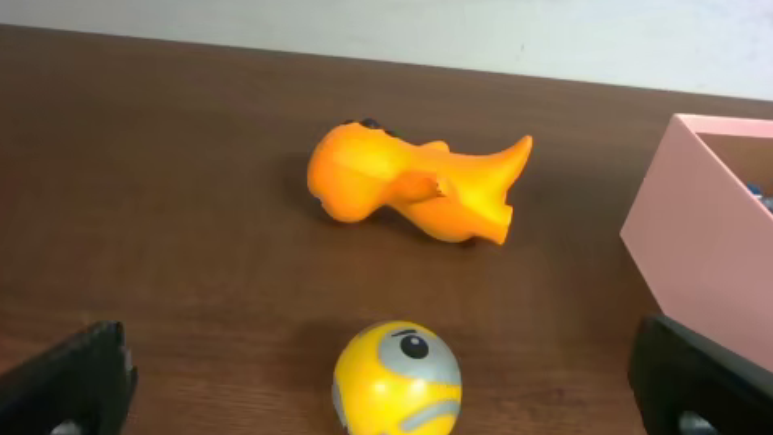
> Leaving out the nearer of the orange toy and the yellow ball to the camera, is the orange toy the one left?
yes
> If a radar at the camera scanned the scene, which of the orange toy or the yellow ball would give the shorter echo delay?
the yellow ball
> If objects in the photo were listed from top to bottom, which of the orange toy or the yellow ball would come later?
the yellow ball
> If objects in the photo were listed from top to bottom, which of the orange toy or the yellow ball would come later?
the yellow ball
